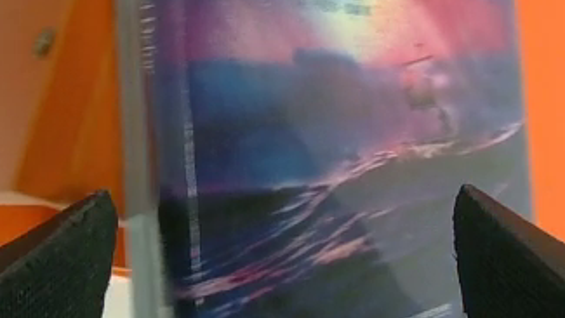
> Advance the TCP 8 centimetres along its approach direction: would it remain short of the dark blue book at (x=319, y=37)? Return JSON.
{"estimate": false}
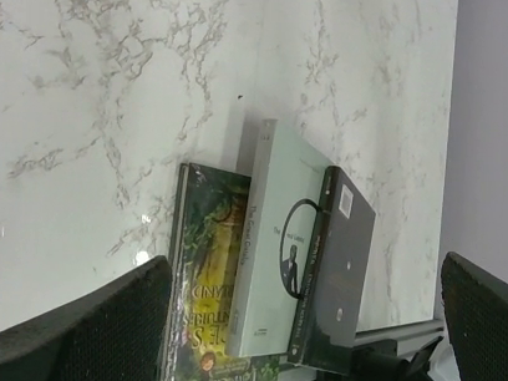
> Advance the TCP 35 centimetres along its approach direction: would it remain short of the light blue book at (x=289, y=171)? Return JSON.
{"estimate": false}
